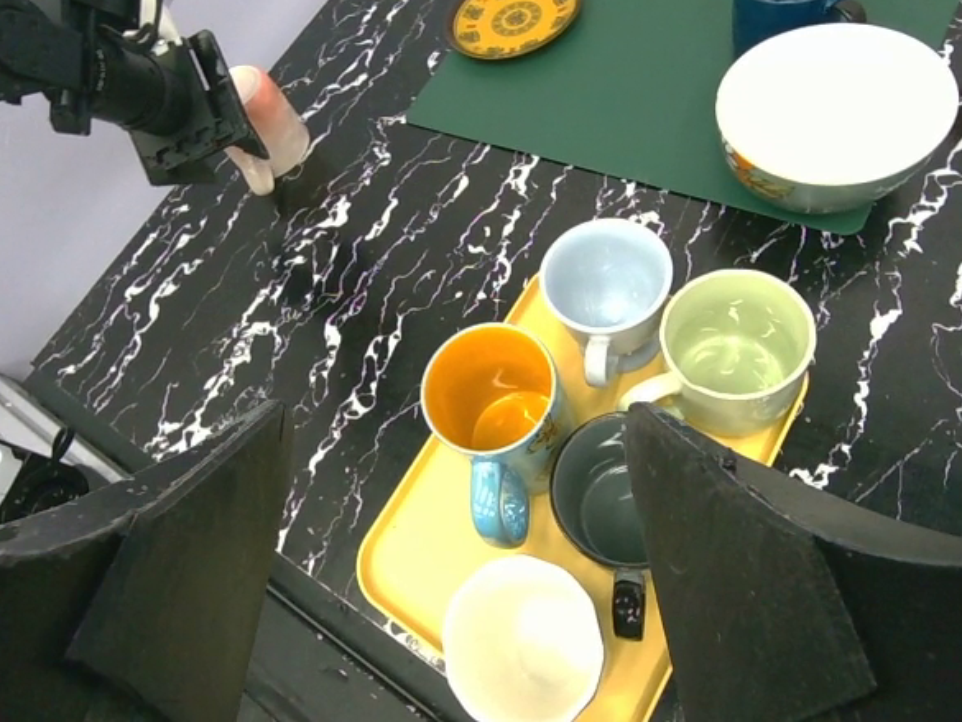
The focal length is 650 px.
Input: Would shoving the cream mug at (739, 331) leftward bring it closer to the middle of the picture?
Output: yes
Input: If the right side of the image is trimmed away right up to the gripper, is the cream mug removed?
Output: yes
